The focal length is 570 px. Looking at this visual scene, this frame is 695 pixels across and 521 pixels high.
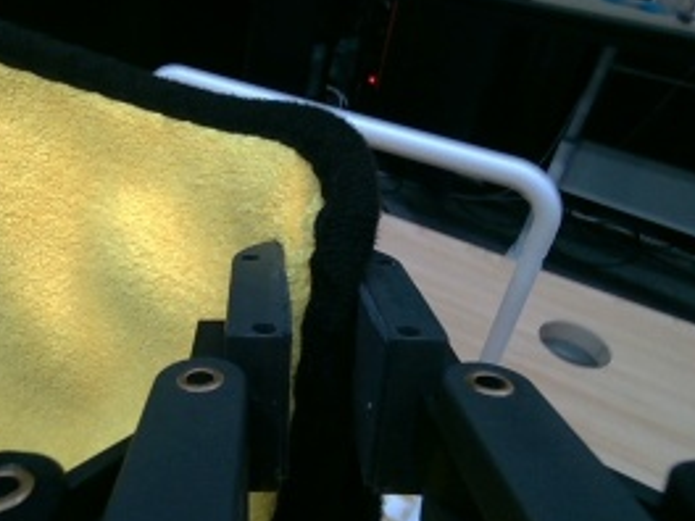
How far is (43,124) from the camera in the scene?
0.140 meters

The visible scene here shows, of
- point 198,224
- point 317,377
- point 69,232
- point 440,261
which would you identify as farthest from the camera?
point 440,261

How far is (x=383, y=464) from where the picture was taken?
79mm

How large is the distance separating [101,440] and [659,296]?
1871mm

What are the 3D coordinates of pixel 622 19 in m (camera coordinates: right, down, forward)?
(0.429, -0.381, 0.981)

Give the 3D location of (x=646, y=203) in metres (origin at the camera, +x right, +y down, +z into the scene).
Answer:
(0.753, -0.144, 1.583)

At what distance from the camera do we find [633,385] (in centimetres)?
41.0

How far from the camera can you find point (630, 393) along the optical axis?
0.402 metres

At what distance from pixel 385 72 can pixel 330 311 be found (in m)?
2.037

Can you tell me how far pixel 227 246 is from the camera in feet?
0.343

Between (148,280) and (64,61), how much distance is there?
0.229ft

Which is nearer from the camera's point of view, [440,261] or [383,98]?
[440,261]

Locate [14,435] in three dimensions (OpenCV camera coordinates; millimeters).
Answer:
(-71, 37, 112)

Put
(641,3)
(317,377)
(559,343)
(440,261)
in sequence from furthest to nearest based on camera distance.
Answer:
(641,3), (440,261), (559,343), (317,377)

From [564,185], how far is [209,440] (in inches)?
67.26

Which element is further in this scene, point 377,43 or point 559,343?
point 377,43

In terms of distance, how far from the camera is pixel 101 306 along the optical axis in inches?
5.38

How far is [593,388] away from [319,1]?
131.4 centimetres

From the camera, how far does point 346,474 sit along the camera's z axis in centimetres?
8.7

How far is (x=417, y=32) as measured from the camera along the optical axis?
1849mm

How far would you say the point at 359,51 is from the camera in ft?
6.504

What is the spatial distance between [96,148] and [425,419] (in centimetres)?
10.9

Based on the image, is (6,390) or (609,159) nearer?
(6,390)
